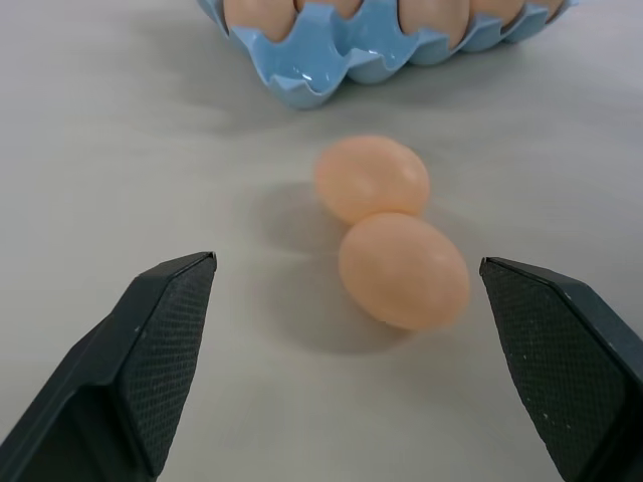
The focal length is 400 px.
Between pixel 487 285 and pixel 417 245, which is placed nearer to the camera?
pixel 487 285

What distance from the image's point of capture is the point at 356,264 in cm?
14.3

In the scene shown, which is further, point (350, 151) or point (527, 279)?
point (350, 151)

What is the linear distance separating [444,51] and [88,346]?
0.804 feet

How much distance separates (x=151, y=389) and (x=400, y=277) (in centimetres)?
9.0

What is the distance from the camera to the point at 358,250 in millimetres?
144

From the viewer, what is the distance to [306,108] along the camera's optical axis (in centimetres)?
22.5

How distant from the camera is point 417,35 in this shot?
8.79 inches

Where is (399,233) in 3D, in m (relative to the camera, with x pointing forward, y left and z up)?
(0.143, -0.028, 0.004)

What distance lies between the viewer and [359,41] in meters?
0.23

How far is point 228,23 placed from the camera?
21.8 cm

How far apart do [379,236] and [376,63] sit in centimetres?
11.4

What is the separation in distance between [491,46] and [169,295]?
0.973 ft

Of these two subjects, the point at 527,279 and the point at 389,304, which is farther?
the point at 389,304

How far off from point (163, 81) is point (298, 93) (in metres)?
0.10

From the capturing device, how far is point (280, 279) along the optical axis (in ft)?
0.53

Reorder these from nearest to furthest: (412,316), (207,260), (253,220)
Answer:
1. (207,260)
2. (412,316)
3. (253,220)

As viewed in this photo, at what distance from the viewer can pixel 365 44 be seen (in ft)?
0.74

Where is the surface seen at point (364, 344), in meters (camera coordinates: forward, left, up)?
(0.143, -0.015, -0.037)

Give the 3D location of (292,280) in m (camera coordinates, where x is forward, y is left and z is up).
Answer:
(0.160, 0.011, -0.015)

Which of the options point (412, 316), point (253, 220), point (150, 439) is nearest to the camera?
point (150, 439)

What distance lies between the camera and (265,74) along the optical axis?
0.21 meters

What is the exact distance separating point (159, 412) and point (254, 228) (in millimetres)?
113
